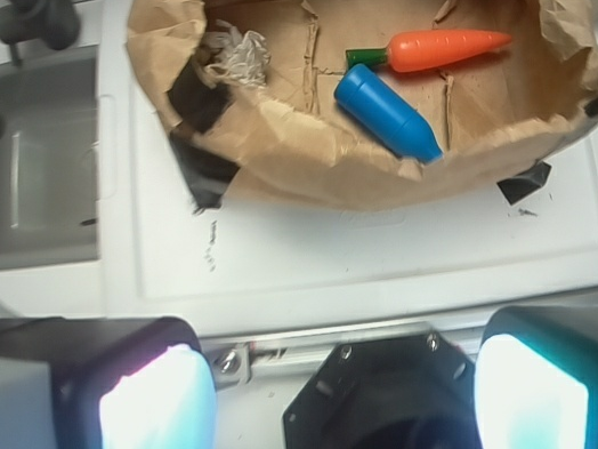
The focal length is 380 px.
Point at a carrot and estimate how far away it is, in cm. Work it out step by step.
Position in the image: (447, 47)
Opposite edges: (347, 57), (508, 43)
Apparent size = √((508 − 347)² + (57 − 43)²) = 162 px
Actual size ≈ 12.3 cm
Distance = focal length × actual size / apparent size = 380 × 12.3 / 162 = 28.9 cm
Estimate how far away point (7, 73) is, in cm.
30.5
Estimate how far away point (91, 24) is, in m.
0.309
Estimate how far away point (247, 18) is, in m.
0.287
